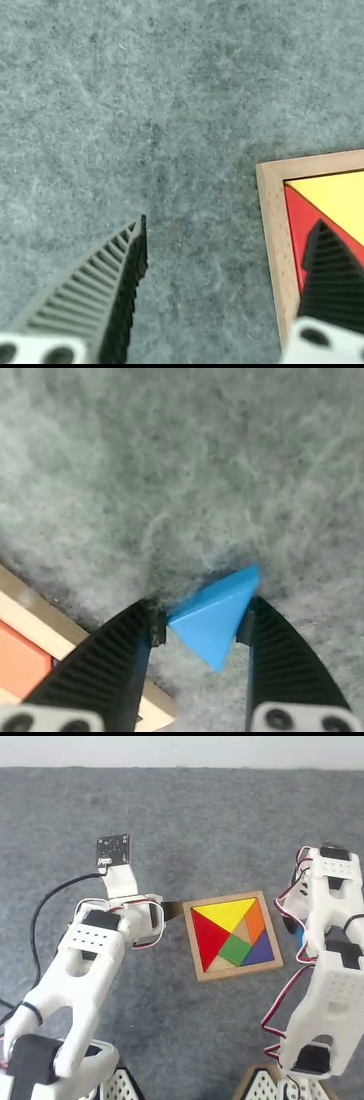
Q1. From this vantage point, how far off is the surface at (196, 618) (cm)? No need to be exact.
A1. 11 centimeters

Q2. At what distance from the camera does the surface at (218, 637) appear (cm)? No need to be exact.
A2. 11 centimeters

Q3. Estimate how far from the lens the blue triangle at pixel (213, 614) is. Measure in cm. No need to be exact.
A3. 11 centimeters

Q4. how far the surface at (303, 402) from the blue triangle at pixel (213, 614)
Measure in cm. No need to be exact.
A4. 7 centimeters

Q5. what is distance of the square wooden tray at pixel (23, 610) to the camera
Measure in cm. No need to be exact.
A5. 11 centimeters

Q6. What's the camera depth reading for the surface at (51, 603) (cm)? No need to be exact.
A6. 12 centimeters

